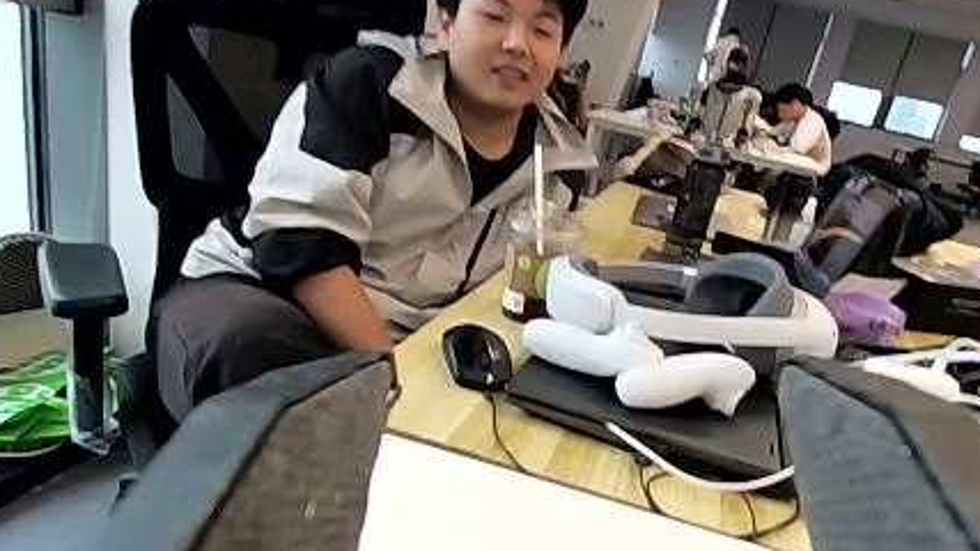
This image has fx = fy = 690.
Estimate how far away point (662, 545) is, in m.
0.479
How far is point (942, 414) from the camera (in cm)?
7.2
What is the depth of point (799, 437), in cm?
9.2
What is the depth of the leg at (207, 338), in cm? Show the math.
True size ≈ 17.7 cm
Opposite edges: (156, 360), (291, 303)
Size in the image = √((291 - 156)² + (360 - 303)²) = 147 px
Distance from the camera = focal length · true size / size in the image = 690 · 17.7 / 147 = 83.1 cm
